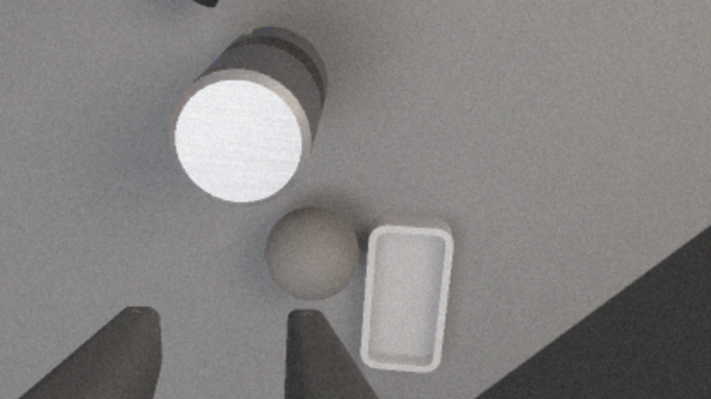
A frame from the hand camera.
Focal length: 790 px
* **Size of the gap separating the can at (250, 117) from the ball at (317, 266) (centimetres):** 4
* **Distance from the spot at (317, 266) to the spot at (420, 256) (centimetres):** 8
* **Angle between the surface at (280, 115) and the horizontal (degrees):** 0
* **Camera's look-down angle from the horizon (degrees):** 68
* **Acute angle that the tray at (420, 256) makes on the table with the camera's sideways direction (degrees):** 87
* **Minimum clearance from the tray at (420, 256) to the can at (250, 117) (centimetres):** 7
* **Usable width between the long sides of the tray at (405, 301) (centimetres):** 4
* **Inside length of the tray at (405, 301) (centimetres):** 9
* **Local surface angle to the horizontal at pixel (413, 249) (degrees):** 0
